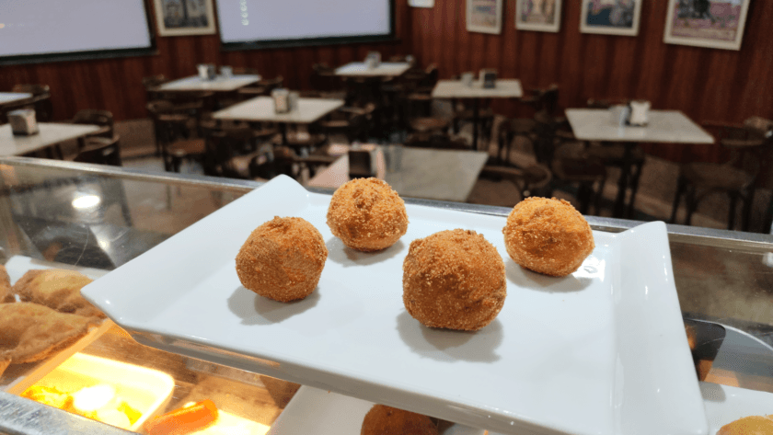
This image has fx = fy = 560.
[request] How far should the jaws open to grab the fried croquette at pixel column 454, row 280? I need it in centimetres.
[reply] 5.5
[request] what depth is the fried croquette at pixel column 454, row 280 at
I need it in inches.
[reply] 12.2
